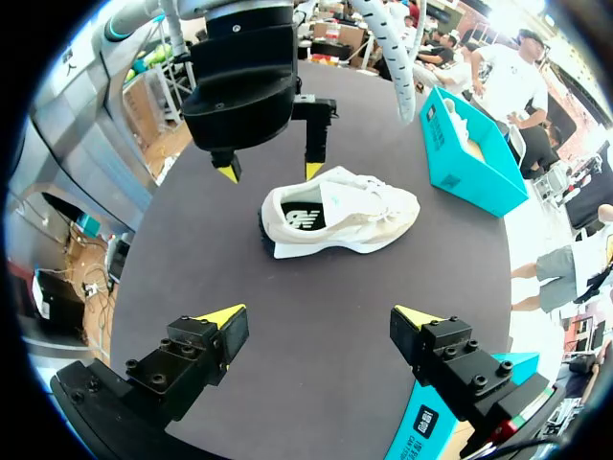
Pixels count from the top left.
distance from camera to the spot at pixel (304, 312) (mm)?
about 311 millimeters

Need the closer of the table at (316, 403) and the spot at pixel (458, 305) to the camera.
the table at (316, 403)

Find the distance between the shoe at (340, 212) and the camera. I need it in mm.
about 289 millimeters

